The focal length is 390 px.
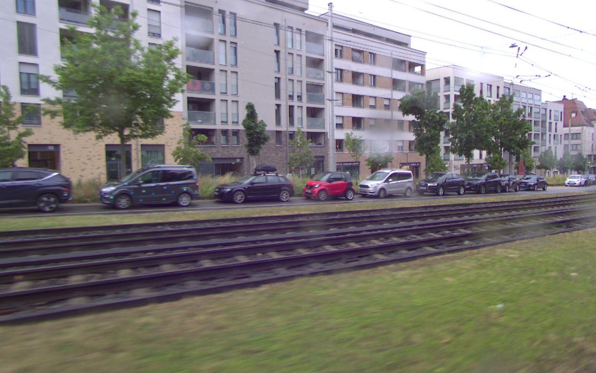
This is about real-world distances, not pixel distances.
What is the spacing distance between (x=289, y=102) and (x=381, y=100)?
655 inches

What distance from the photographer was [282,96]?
44.7 metres

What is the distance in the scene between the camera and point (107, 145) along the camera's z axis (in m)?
33.8

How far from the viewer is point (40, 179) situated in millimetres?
14882

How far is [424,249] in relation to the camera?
23.3ft

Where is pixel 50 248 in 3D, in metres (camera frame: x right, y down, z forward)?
(-4.54, 1.10, 7.41)

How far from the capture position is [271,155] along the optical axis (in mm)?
44140

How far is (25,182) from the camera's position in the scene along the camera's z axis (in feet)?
48.0

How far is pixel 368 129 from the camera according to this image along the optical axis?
54.0 m

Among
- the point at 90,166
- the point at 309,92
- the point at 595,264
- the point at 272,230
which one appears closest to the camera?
the point at 595,264

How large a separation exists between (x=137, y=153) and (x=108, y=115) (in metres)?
14.9

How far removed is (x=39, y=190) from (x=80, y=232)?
22.0ft

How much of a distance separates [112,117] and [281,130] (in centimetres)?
2750

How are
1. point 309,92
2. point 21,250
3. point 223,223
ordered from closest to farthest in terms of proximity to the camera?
1. point 21,250
2. point 223,223
3. point 309,92

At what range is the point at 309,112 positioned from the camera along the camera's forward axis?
5016 cm

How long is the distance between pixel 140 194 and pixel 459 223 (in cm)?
1250

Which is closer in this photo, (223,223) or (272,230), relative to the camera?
(272,230)

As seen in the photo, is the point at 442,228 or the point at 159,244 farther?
the point at 442,228

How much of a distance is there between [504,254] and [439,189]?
71.5ft

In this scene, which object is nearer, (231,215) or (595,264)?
(595,264)

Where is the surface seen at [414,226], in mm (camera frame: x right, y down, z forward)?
(2945, 955, 9907)

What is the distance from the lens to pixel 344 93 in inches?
1998

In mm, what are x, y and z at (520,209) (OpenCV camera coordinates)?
(8206, 828, 14378)
